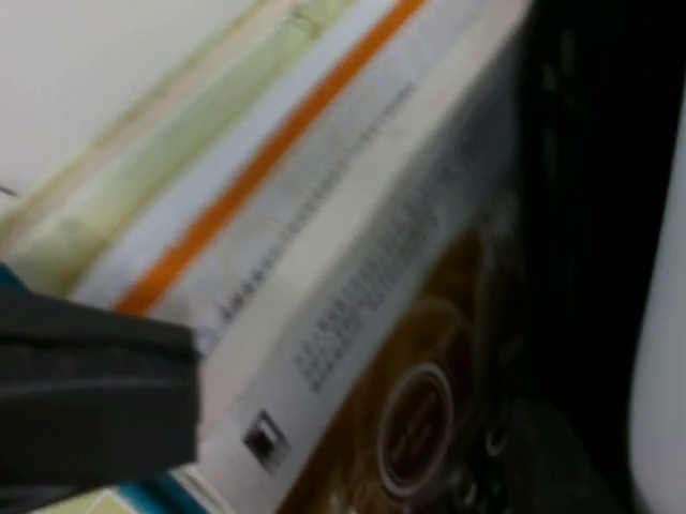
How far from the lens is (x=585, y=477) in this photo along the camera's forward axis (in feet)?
0.28

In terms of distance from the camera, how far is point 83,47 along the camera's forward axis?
0.996ft

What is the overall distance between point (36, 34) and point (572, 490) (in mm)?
312

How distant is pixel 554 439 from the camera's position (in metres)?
0.09

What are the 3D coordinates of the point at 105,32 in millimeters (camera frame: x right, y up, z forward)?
(-107, 109, 306)

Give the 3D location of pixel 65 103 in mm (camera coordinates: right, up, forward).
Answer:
(-121, 73, 294)

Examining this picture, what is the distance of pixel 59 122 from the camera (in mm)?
291

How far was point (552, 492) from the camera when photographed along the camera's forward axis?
81 millimetres

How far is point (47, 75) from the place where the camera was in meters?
0.30

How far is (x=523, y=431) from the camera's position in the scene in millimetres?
101

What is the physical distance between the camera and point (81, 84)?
0.30 meters

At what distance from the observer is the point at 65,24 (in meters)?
0.31

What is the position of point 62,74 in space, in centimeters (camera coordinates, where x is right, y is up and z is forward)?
(-12.4, 8.7, 29.9)
